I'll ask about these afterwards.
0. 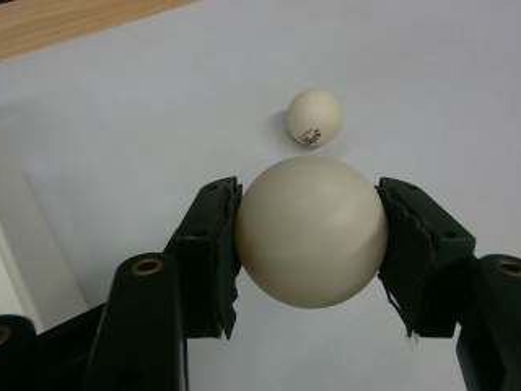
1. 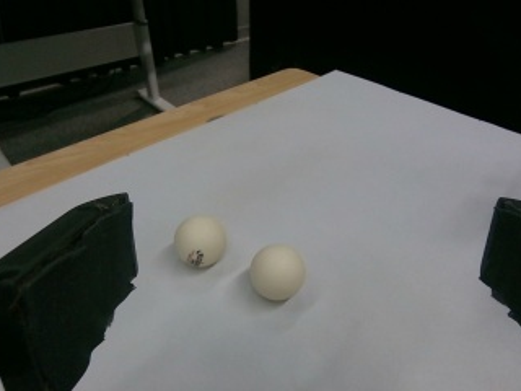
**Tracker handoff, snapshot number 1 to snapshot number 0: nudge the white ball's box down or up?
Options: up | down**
up

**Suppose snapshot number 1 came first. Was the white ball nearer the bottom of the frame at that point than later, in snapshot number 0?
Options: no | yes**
yes

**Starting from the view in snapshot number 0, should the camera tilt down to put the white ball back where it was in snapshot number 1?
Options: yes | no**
no

